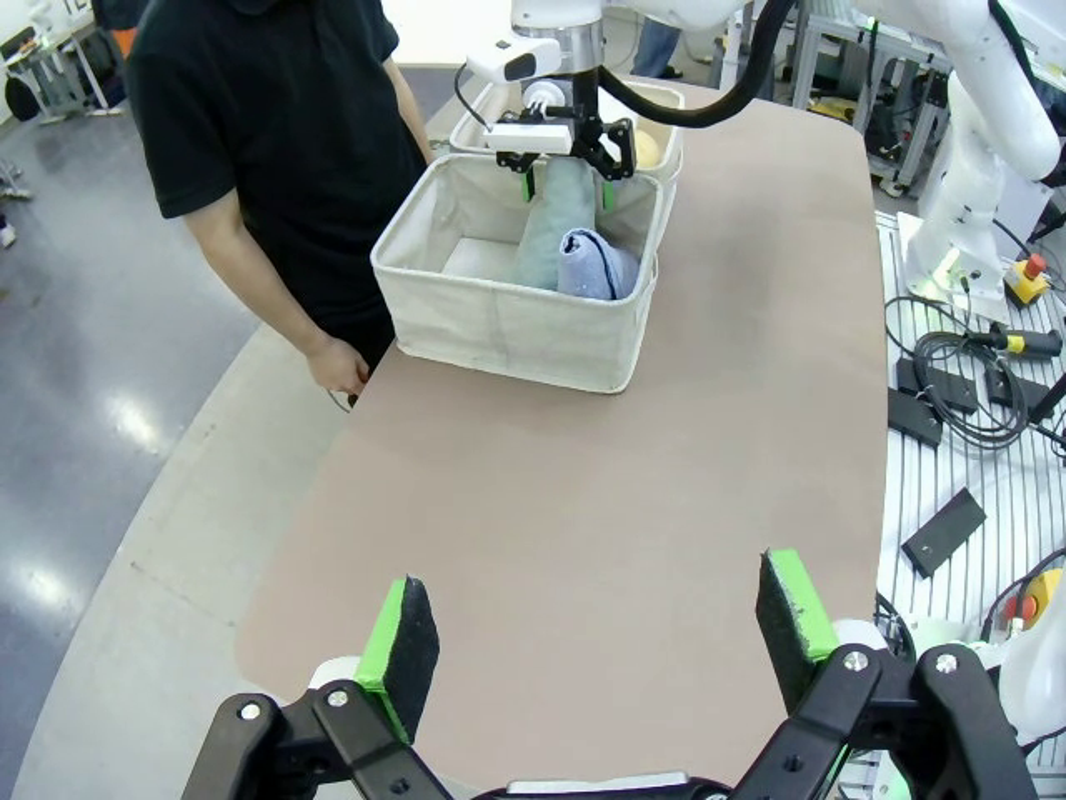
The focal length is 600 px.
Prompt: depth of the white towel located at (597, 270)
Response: approx. 21.7 in

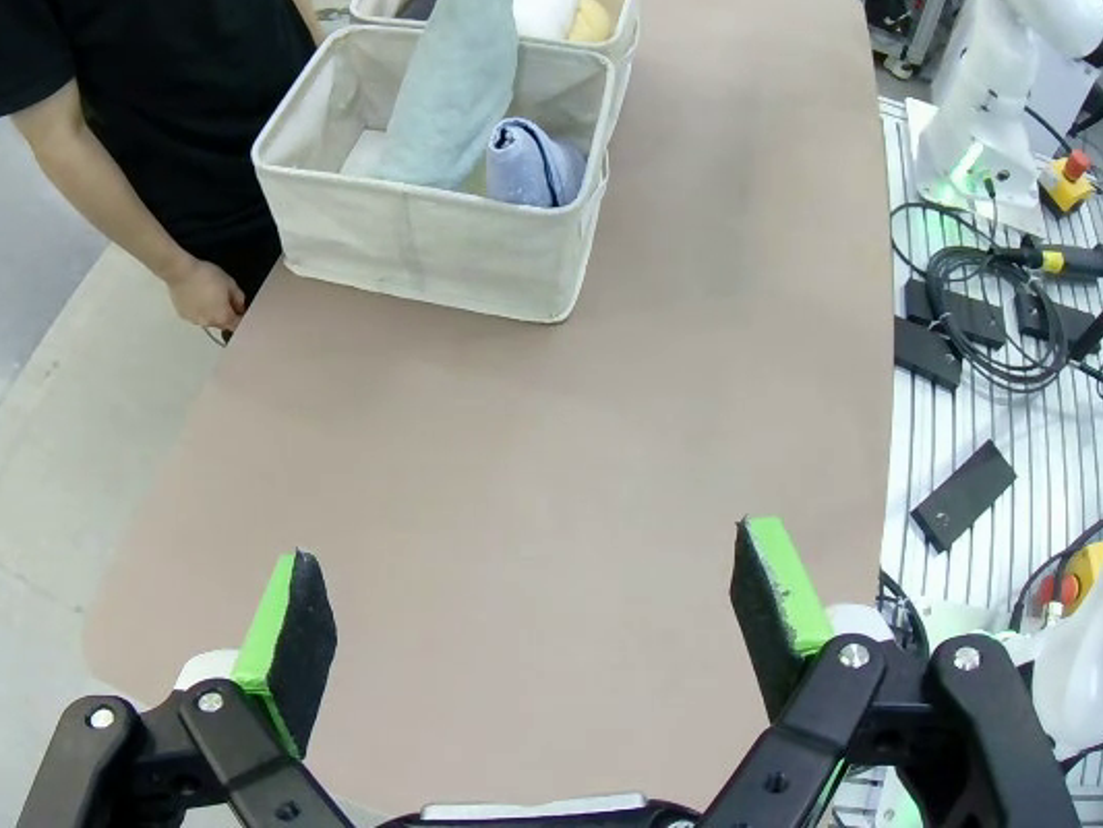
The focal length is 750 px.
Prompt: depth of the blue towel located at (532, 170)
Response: approx. 21.7 in

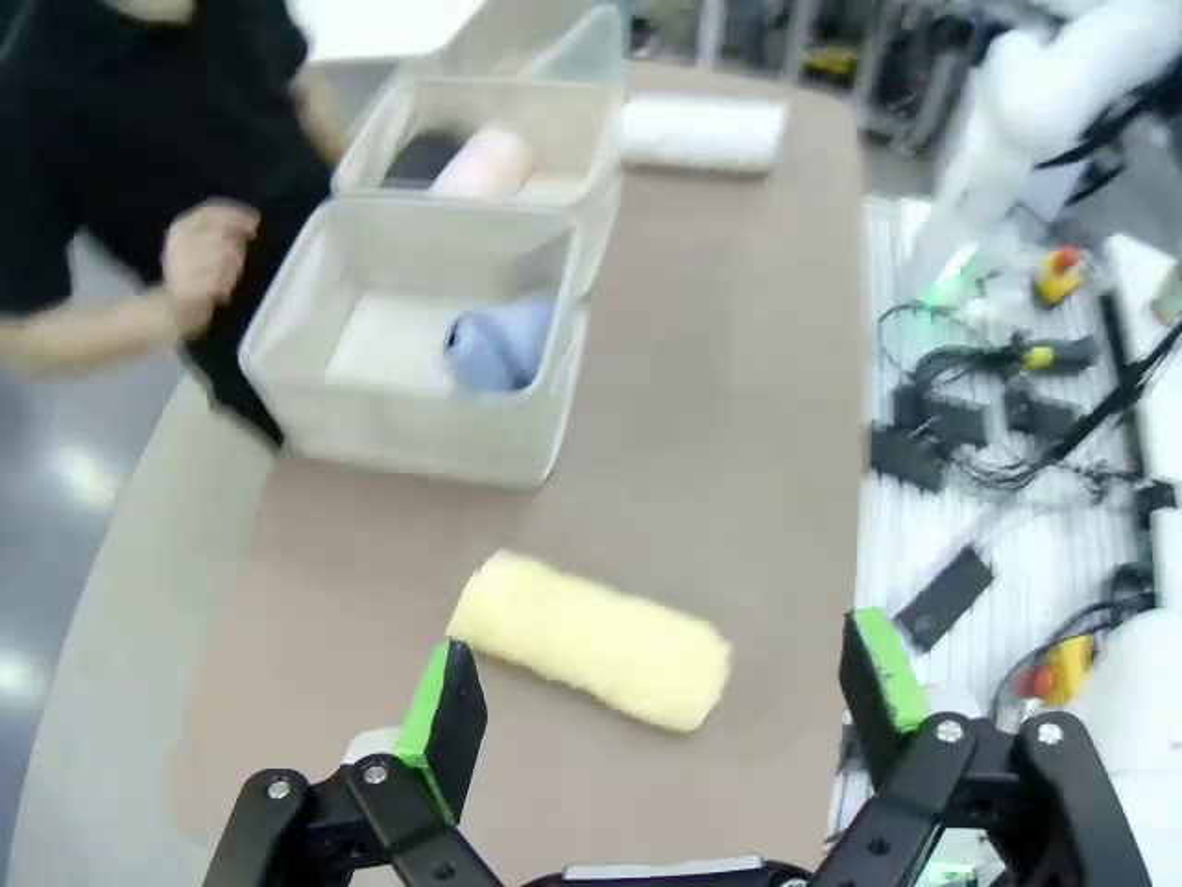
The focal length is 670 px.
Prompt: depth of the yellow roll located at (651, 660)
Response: approx. 19.6 in

